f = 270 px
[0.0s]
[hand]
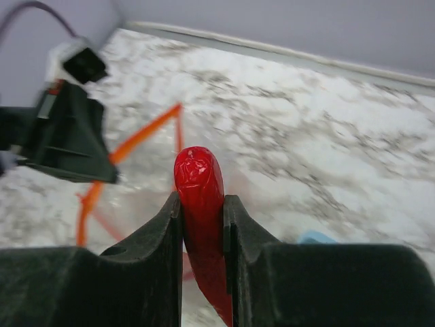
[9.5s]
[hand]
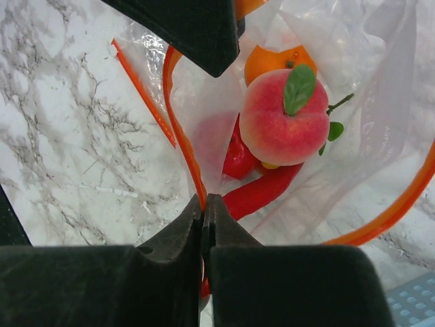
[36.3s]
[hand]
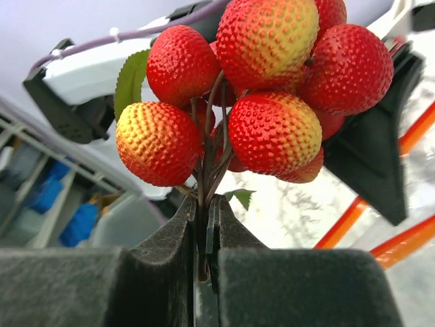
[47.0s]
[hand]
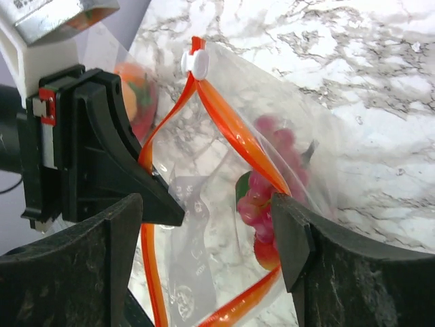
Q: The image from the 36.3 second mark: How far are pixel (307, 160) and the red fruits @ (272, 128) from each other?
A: 2 centimeters.
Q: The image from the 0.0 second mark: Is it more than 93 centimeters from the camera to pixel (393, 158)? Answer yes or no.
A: No.
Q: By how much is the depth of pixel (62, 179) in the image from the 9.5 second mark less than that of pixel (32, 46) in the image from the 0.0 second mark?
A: 27 centimeters.
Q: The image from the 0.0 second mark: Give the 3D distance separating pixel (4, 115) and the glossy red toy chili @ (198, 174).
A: 29 centimeters.
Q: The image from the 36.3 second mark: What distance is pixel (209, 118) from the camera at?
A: 12 centimeters.
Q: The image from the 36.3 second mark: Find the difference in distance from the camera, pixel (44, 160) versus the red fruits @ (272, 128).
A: 232 centimeters.
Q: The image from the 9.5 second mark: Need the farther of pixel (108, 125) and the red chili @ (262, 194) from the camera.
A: Pixel (108, 125).
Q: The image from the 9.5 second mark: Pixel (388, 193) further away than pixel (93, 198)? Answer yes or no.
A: No.
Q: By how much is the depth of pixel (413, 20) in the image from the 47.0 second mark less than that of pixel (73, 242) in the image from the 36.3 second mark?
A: 213 centimeters.
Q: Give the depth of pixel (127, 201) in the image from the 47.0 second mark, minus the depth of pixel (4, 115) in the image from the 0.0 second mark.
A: -16 centimeters.
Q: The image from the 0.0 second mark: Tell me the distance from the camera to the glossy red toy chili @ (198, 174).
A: 12 centimeters.
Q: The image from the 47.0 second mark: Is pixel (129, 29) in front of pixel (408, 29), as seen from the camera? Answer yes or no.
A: No.
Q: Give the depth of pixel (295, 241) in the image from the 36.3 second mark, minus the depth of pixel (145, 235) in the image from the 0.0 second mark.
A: 38 centimeters.
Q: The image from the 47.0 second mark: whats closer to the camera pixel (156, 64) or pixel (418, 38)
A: Pixel (418, 38).
